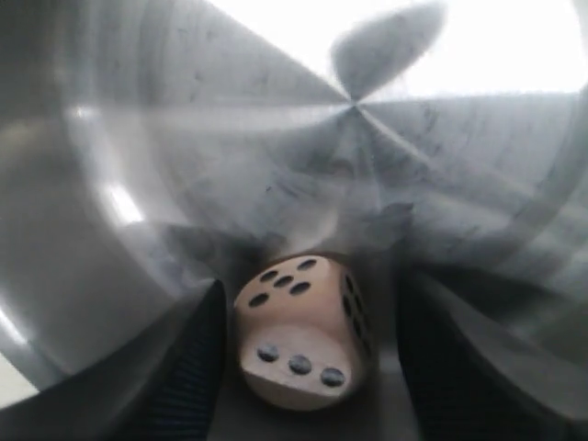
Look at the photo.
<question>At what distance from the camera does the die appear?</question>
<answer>Depth: 10.2 cm.</answer>
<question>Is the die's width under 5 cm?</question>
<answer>Yes</answer>
